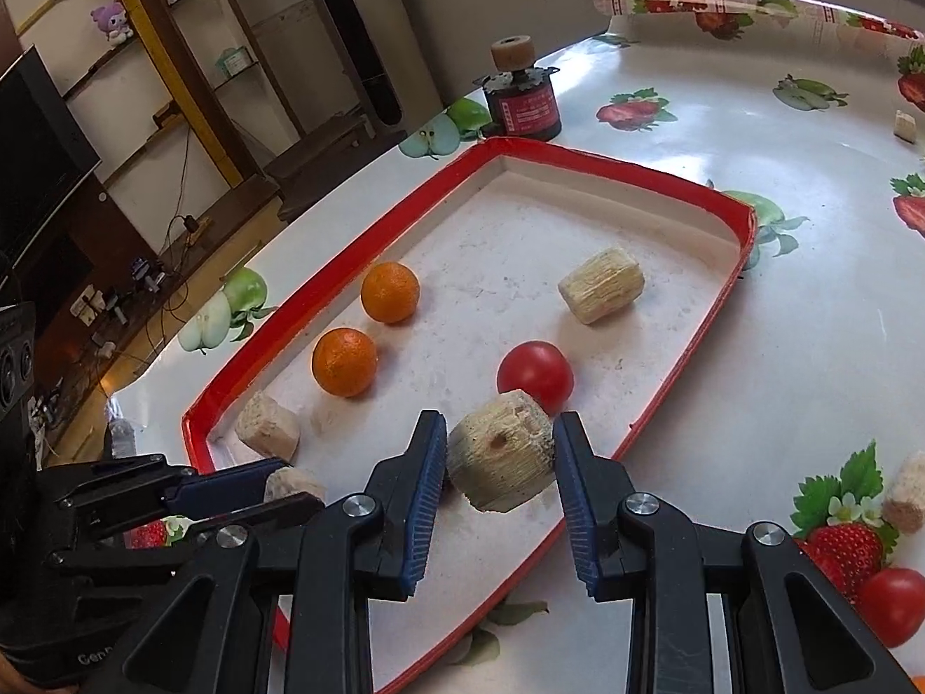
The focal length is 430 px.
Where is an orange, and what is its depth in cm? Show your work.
Location: (343, 362)
Edge pixels: (344, 327), (344, 396)
Apparent size = 396 − 327 = 69 px
Physical size ≈ 3.5 cm
Distance from the camera = focal length × physical size / apparent size = 430 × 3.5 / 69 = 21.8 cm
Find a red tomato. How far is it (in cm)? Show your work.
Location: (537, 369)
Edge pixels: (504, 358), (572, 389)
Apparent size = √((572 − 504)² + (389 − 358)²) = 75 px
Physical size ≈ 3.1 cm
Distance from the camera = focal length × physical size / apparent size = 430 × 3.1 / 75 = 17.8 cm
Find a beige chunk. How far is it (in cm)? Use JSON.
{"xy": [265, 425], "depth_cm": 18.9}
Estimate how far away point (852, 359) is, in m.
0.155
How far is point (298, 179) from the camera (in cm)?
132.2
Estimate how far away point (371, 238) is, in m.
0.274
